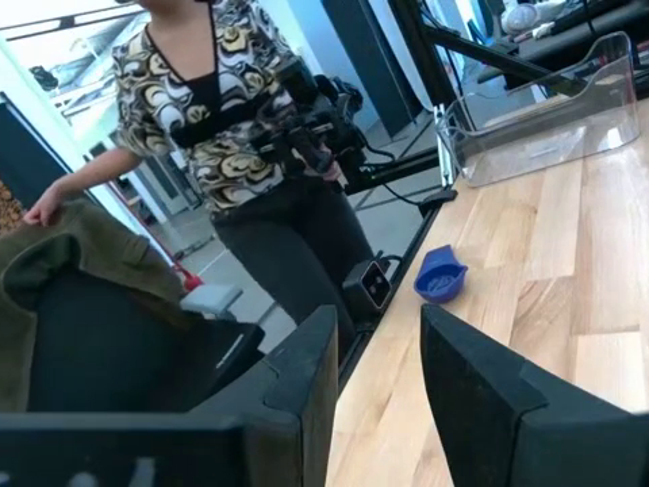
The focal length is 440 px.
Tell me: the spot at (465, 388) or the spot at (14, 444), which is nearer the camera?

spot at (14, 444)

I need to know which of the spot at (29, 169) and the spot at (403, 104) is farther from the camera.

spot at (403, 104)

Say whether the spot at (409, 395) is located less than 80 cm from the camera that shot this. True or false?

true

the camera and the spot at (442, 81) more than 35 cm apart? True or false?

true

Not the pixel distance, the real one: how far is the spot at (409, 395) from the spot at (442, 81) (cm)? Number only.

57.3

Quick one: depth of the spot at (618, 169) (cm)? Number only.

49.6

